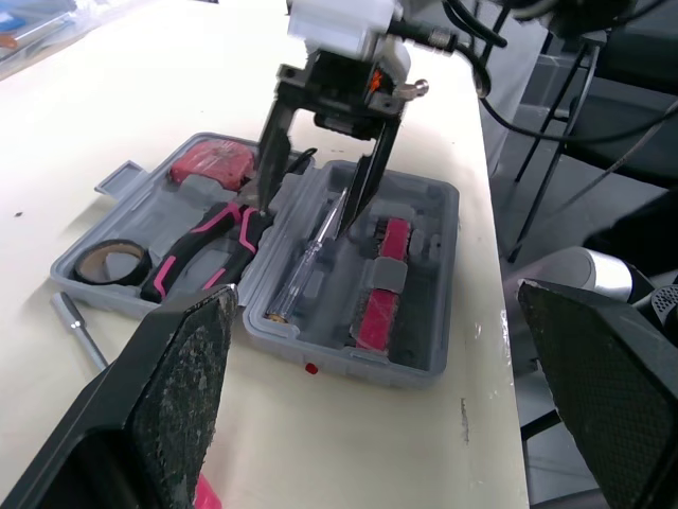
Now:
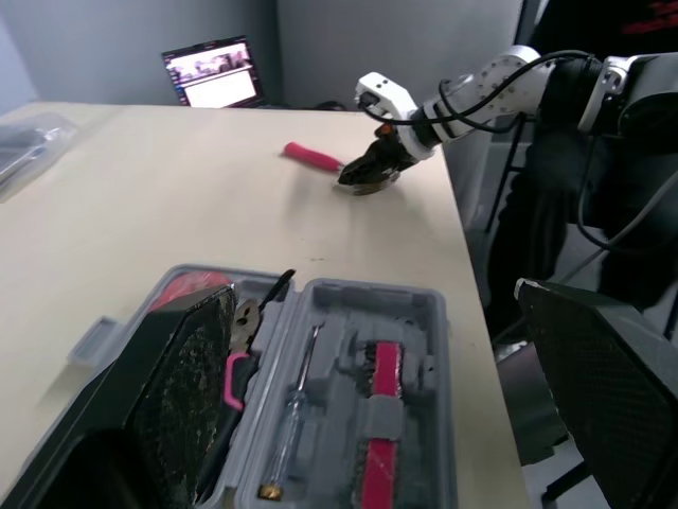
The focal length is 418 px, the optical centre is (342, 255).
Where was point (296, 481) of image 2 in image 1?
[299, 317]
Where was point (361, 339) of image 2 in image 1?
[374, 214]
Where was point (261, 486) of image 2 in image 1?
[267, 312]
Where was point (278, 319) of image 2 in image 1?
[295, 188]
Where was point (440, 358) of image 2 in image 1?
[447, 241]
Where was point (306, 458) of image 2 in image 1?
[311, 299]
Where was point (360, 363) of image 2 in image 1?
[370, 233]
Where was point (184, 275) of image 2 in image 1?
[208, 141]
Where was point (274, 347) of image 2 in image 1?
[289, 209]
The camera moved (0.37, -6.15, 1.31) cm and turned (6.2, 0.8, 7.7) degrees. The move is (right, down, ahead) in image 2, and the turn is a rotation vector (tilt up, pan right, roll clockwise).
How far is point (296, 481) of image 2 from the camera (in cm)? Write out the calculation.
In image 1: (299, 317)
Lens distortion: small
Corrected for the turn = (299, 317) rotated by (-6.2, -0.8, -7.7) degrees = (304, 370)
Disparity in y = 370 - 481 = -111 px
Pixels from centre = 370 - 255 = 115 px
Depth = (focal length · move down - pixels from centre · move ahead) / disparity = (418 · (-6.15) - 115 · 1.31) / (-111) = (-2570.7 - 150.65) / (-111) = -2721.35 / (-111) = 24.5 cm
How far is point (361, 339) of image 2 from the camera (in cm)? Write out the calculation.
In image 1: (374, 214)
Lens distortion: small
Corrected for the turn = (374, 214) rotated by (-6.2, -0.8, -7.7) degrees = (365, 256)
Disparity in y = 256 - 339 = -83 px
Pixels from centre = 256 - 255 = 1 px
Depth = (focal length · move down - pixels from centre · move ahead) / disparity = (418 · (-6.15) - 1 · 1.31) / (-83) = (-2570.7 - 1.31) / (-83) = -2572.01 / (-83) = 31.0 cm
